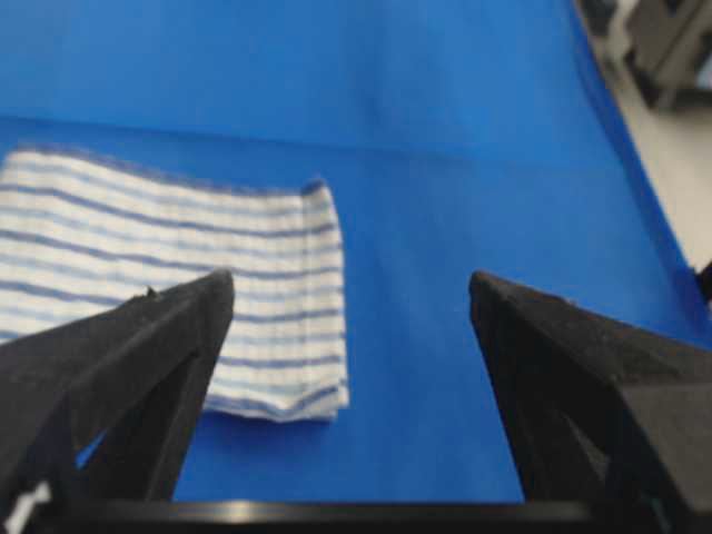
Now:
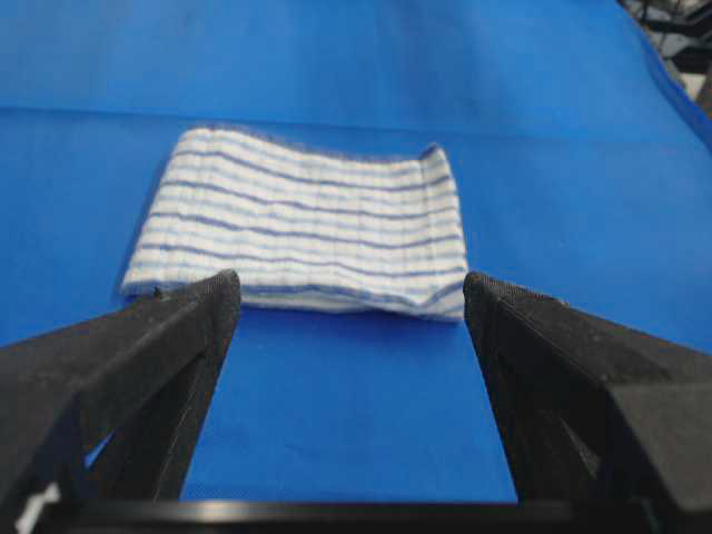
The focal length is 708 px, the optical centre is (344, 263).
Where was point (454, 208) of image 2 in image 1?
[336, 269]
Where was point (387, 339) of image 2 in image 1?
[245, 450]
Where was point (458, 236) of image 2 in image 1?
[338, 309]
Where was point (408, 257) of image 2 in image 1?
[278, 337]
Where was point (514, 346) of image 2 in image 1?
on the gripper
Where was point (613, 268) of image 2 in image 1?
hidden
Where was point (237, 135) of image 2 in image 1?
[76, 162]
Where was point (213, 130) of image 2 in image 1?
[45, 156]
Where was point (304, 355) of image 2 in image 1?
hidden
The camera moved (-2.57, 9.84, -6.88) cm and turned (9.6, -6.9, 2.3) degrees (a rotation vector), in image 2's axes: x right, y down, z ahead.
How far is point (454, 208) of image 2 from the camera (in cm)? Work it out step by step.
Same point in image 1: (336, 269)
Lens distortion: small
Without the rotation = (336, 269) rotated by (-9.6, 6.9, -2.3) degrees = (425, 388)
Parallax in y = 388 - 208 = 180 px
Pixels from centre = 388 - 263 = 125 px
Depth = (focal length * move down - pixels from centre * move ahead) / parallax = (708 * 9.84 - 125 * (-6.88)) / 180 = (6966.72 - (-860)) / 180 = 7826.72 / 180 = 43.5 cm
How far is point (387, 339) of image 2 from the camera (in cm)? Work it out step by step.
Same point in image 1: (245, 450)
Lens distortion: small
Without the rotation = (245, 450) rotated by (-9.6, 6.9, -2.3) degrees = (338, 584)
Parallax in y = 584 - 339 = 245 px
Pixels from centre = 584 - 263 = 321 px
Depth = (focal length * move down - pixels from centre * move ahead) / parallax = (708 * 9.84 - 321 * (-6.88)) / 245 = (6966.72 - (-2208.48)) / 245 = 9175.2 / 245 = 37.4 cm
